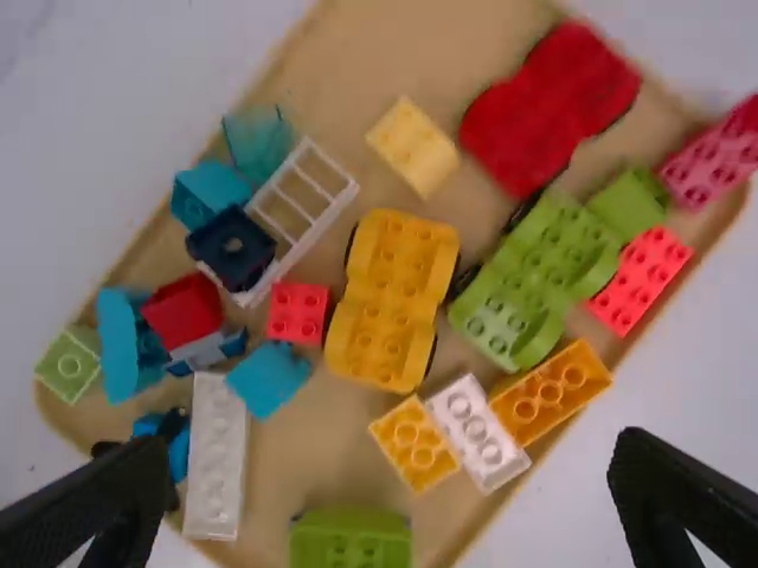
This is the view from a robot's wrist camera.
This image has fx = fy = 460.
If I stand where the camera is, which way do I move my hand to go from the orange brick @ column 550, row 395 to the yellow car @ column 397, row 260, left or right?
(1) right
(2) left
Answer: 2
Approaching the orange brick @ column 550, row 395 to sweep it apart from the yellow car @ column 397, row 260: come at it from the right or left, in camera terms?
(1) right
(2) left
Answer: 2
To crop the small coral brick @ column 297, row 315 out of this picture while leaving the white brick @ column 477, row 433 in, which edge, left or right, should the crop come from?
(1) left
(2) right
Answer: 1
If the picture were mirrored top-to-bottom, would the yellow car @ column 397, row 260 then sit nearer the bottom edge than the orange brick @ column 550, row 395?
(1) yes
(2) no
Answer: 1
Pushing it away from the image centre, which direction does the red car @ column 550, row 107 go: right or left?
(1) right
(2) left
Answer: 1
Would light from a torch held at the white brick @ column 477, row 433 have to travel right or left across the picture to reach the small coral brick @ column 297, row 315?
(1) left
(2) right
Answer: 1
